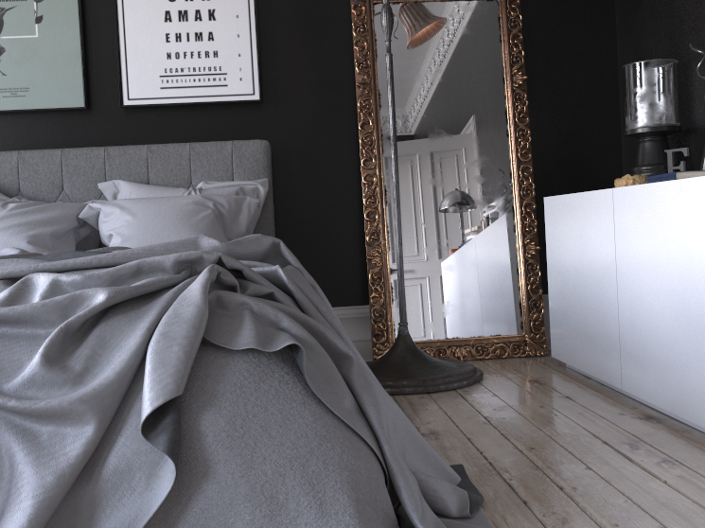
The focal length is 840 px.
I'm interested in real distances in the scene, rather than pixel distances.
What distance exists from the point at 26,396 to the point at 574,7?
4022 mm

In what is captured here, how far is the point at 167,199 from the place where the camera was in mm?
4157

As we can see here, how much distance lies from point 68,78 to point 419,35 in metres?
1.98

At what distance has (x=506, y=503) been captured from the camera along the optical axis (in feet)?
7.60

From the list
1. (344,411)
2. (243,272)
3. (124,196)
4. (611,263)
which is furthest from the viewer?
(124,196)

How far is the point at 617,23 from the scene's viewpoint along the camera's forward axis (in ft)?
16.1

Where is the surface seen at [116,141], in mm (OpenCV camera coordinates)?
(-1329, -692, 4721)

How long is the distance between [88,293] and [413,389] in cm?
204

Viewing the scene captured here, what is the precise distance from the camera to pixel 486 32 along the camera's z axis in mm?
4814

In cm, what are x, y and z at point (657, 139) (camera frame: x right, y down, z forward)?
(148, -61, 408)

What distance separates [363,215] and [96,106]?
163 centimetres

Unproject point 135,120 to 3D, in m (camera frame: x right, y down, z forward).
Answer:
(-1.22, -0.81, 4.72)

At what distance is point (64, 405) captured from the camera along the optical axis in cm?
190

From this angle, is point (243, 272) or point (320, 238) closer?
point (243, 272)

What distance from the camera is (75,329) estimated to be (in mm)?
2063

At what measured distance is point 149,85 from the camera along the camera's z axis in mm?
4672

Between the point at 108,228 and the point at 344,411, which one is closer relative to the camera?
the point at 344,411

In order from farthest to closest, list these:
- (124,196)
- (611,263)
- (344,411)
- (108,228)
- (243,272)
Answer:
1. (124,196)
2. (108,228)
3. (611,263)
4. (243,272)
5. (344,411)

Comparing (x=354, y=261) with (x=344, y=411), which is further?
(x=354, y=261)

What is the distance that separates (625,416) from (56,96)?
134 inches

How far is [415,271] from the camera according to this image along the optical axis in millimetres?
4713

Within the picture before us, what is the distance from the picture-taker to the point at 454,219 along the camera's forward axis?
4743 mm

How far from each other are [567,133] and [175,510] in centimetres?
369
